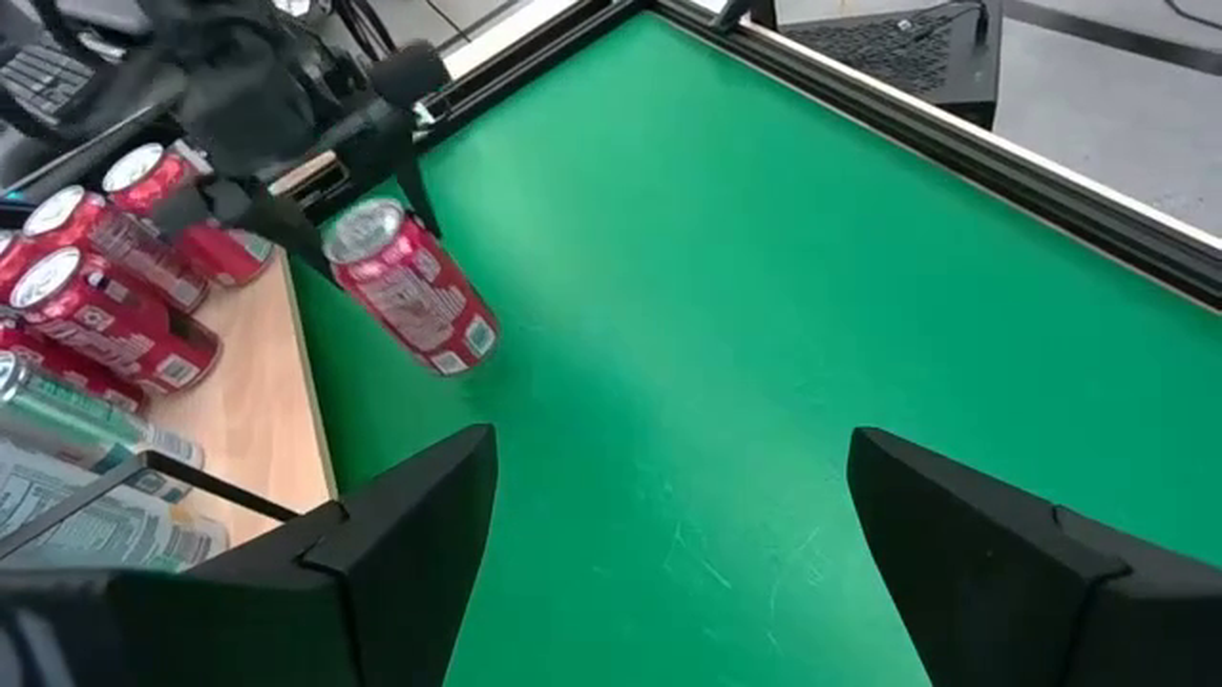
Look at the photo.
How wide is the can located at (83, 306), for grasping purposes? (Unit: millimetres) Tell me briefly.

Close to 63 mm.

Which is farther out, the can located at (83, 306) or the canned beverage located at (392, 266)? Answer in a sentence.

The can is further away.

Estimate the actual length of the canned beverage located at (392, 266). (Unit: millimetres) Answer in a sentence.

I make the canned beverage located at (392, 266) about 128 mm.

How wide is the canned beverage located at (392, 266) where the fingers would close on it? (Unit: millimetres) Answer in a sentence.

My estimate is 58 mm.

